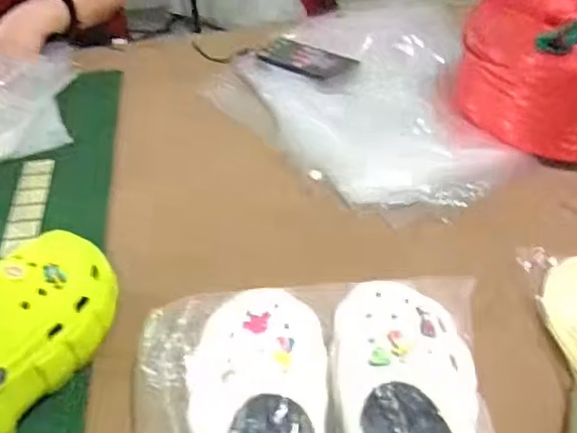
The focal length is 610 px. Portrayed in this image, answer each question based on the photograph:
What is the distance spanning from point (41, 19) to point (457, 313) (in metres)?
0.761

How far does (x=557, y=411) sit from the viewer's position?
1.729 feet

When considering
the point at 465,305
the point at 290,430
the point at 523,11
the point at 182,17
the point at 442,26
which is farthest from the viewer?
the point at 182,17

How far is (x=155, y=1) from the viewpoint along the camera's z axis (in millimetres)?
2317

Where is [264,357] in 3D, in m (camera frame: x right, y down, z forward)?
(-0.019, 0.113, 0.485)

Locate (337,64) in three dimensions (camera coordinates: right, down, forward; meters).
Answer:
(0.073, -0.223, 0.892)

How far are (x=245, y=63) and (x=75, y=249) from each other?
45.2 cm

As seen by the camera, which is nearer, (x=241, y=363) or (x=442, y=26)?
(x=241, y=363)

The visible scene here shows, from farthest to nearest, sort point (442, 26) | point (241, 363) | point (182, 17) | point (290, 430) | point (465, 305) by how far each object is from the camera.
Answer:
point (182, 17) > point (442, 26) > point (465, 305) > point (241, 363) > point (290, 430)

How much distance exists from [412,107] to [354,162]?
119 millimetres

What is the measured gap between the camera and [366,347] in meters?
0.490

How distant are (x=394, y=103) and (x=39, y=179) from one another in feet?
1.560

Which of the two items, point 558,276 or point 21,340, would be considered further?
point 558,276

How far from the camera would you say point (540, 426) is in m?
0.529

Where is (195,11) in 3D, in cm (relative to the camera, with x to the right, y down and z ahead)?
(-33.8, -74.7, 221.2)

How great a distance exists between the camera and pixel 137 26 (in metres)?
2.305

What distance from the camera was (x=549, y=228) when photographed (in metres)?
0.672

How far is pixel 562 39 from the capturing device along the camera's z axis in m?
0.698

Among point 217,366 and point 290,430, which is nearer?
point 290,430

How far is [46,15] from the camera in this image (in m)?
0.936

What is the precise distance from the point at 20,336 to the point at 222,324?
16.8cm

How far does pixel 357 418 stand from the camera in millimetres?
437

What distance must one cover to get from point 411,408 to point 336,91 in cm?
52.4
